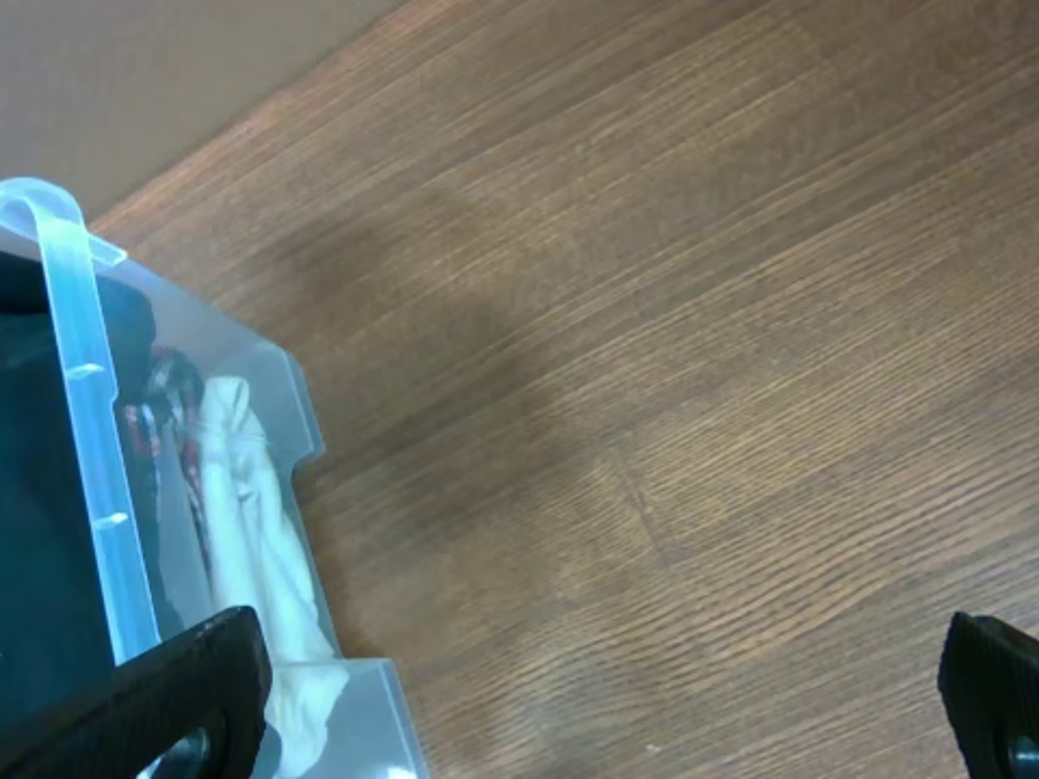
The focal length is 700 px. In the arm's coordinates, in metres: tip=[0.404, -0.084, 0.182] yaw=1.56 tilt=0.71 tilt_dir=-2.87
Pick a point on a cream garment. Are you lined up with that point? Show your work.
Cream garment: at (260, 570)
Spot straight below the gripper: (736, 595)
Gap right in the image ≈ -0.182 m
Gap up in the image ≈ 0.008 m
Image right, in the arm's axes = (cos(yaw), sin(yaw)) = (cos(1.56), sin(1.56)) = (0.011, 1.000)
Image up, in the arm's axes = (-sin(yaw), cos(yaw)) = (-1.000, 0.011)
Move = gap right × image right + gap up × image up = -0.182 × (0.011, 1.000) + 0.008 × (-1.000, 0.011) = (-0.010, -0.182) m
Goal = tip + move = (0.404, -0.084) + (-0.010, -0.182) = (0.394, -0.266) m
Length of the move = √((-0.010)² + (-0.182)²) = 0.182 m
Lined up (within 0.02 m)? 0.182 ≥ 0.02, so no
